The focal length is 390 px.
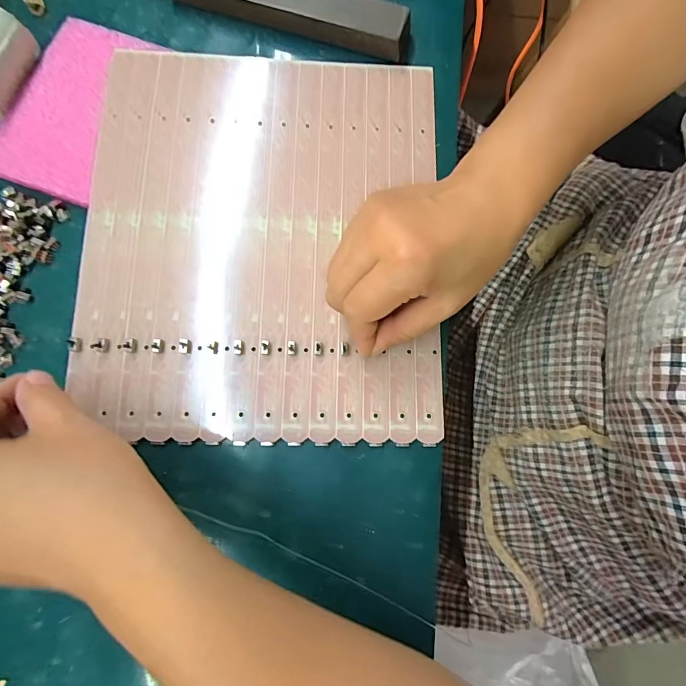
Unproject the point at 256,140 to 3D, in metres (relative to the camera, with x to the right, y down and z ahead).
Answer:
(-0.062, -0.146, 0.292)

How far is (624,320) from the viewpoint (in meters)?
0.207

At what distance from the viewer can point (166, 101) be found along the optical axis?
0.301m

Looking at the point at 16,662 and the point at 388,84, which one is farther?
the point at 388,84

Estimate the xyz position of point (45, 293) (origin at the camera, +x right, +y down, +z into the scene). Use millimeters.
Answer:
(-203, -33, 286)

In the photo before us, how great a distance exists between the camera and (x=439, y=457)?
24.8 centimetres

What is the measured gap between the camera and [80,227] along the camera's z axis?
0.299 meters

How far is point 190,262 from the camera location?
0.909 feet

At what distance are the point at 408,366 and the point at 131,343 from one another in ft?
0.589

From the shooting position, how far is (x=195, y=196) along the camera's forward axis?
0.933 ft

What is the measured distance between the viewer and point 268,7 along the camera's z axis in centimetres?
30.9

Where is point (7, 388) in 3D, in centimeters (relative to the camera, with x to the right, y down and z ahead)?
(-17.8, 2.5, 22.3)

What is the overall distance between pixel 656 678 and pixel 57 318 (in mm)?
546

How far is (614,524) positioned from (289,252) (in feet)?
0.981

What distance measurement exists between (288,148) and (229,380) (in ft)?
0.563

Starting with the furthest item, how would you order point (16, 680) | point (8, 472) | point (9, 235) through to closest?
point (9, 235), point (16, 680), point (8, 472)

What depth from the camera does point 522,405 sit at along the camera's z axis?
310 millimetres

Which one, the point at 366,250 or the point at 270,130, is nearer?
the point at 366,250

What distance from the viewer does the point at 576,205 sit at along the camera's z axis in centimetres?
34.5

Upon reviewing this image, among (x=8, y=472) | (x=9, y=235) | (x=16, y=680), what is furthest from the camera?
(x=9, y=235)

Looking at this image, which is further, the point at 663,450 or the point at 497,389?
the point at 497,389

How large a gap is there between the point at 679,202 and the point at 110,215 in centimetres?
35.2

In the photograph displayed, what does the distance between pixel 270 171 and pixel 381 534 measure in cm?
25.7
